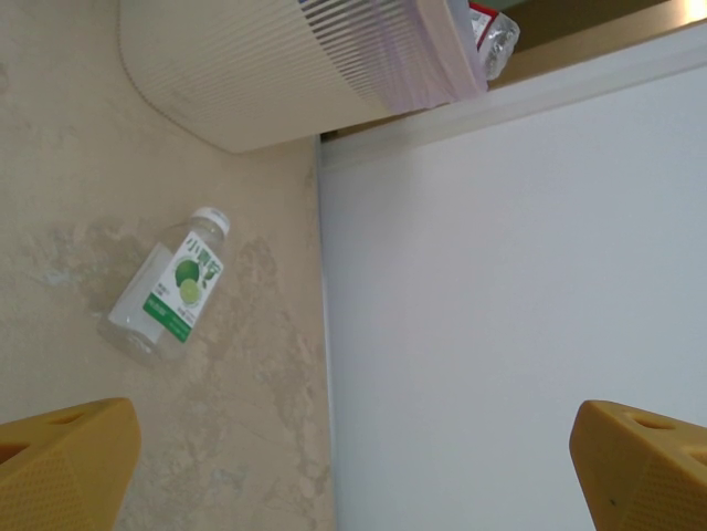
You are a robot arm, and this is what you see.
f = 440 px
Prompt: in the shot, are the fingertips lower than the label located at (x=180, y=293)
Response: yes

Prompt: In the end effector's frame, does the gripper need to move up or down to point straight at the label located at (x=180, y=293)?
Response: down

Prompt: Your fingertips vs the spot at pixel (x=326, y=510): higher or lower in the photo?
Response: higher

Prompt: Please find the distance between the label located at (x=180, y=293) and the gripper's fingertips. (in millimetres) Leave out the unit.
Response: 326

